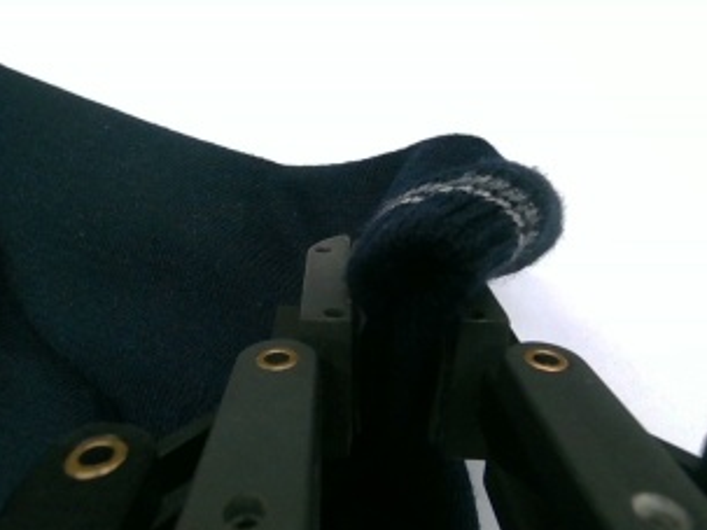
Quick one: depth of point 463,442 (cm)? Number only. 8.2
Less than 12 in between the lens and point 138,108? yes
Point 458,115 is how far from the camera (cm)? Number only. 21.5
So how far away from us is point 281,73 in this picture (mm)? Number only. 232
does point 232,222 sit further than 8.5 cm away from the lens yes
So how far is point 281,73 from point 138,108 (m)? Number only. 0.065
